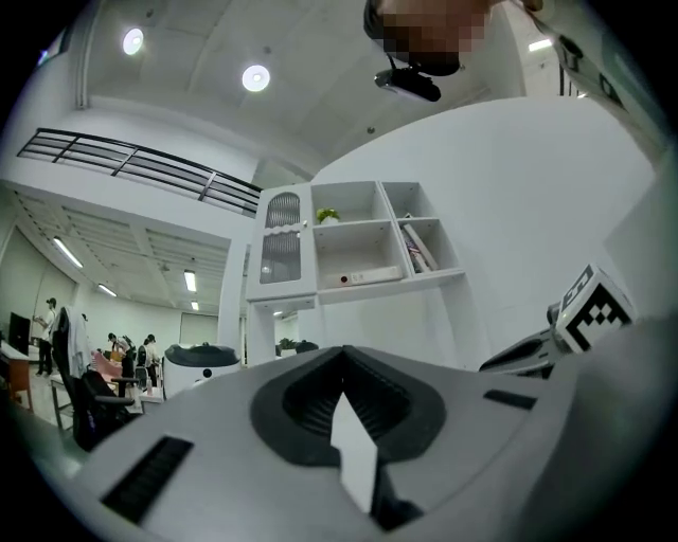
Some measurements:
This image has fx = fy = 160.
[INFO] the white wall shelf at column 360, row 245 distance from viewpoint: 913 mm
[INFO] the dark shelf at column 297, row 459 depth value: not in the image
